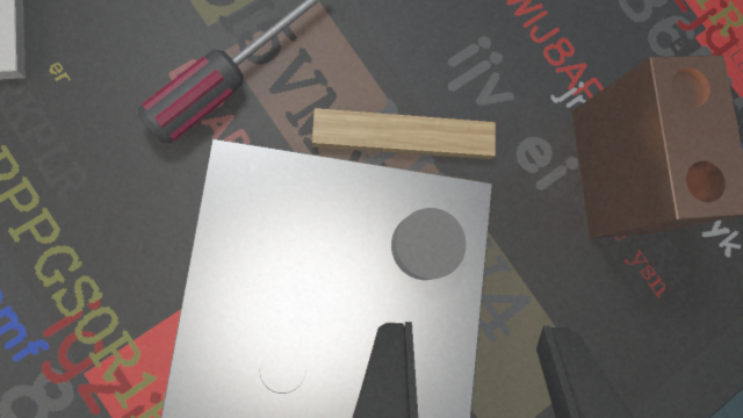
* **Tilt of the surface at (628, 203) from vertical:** 0°
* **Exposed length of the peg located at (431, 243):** 1.5 cm
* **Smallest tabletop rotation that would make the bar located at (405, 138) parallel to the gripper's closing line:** 0°
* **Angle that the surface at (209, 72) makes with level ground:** 7°
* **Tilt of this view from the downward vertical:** 12°
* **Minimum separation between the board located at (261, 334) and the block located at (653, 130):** 5.5 cm
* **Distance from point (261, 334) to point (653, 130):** 20.1 cm
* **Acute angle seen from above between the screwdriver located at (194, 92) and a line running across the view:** 43°
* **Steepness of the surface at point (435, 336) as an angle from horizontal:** 0°
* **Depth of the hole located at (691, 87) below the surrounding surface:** 0.4 cm
